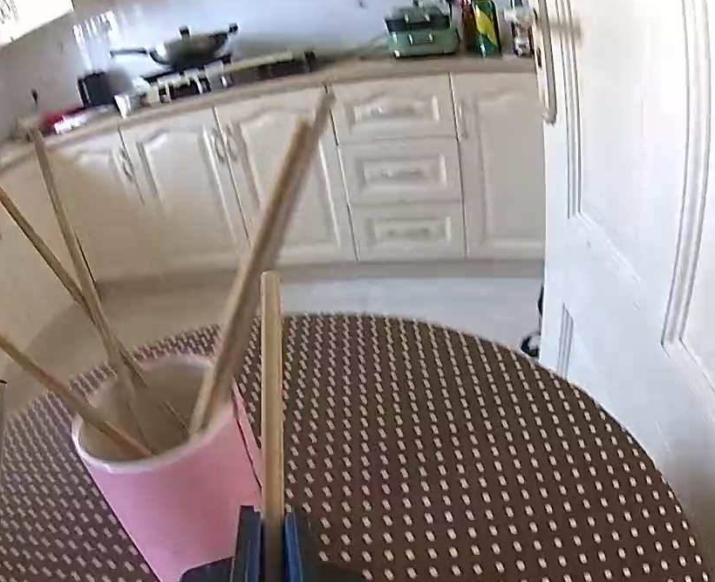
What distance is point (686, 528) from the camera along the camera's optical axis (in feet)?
0.807

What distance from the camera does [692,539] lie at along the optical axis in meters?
0.239

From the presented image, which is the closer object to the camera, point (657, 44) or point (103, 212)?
point (657, 44)

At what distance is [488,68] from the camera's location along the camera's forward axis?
1.570 metres

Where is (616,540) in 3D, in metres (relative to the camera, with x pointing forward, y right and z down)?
(0.248, 0.148, 0.126)

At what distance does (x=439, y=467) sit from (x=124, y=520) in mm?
188

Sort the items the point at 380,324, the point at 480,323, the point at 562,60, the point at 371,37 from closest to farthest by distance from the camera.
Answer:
the point at 380,324 < the point at 562,60 < the point at 480,323 < the point at 371,37

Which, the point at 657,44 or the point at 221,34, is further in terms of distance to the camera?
the point at 221,34

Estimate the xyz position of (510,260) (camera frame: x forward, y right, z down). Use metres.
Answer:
(1.904, 0.553, -0.123)

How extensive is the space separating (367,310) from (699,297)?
1486mm

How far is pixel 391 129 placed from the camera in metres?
1.732

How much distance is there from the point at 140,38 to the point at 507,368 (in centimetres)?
232.4

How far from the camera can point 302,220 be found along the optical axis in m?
1.953

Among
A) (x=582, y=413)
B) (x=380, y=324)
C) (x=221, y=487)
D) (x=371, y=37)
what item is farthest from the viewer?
(x=371, y=37)

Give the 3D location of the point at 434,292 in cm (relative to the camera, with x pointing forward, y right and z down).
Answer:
(186.8, 26.8, 0.1)

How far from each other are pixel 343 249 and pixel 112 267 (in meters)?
1.015

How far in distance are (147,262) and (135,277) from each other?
0.113m

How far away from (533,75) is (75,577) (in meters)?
1.718

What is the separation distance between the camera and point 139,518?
0.204 meters

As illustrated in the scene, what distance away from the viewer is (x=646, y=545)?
24.1cm

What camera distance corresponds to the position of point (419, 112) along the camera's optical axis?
1.683 m

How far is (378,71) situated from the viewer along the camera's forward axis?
163.8 cm

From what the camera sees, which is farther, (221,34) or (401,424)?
(221,34)
